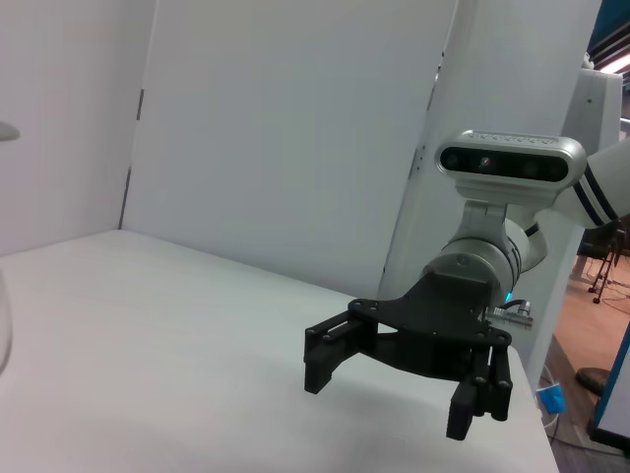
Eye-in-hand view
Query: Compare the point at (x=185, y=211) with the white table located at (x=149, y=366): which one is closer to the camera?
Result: The white table located at (x=149, y=366).
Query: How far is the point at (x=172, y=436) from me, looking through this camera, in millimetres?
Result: 407 mm.
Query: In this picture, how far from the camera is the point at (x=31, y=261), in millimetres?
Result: 674 mm.
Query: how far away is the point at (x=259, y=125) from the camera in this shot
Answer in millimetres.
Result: 838 mm.
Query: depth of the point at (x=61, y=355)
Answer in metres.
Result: 0.480 m.
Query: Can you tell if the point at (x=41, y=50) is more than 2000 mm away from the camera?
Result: No.
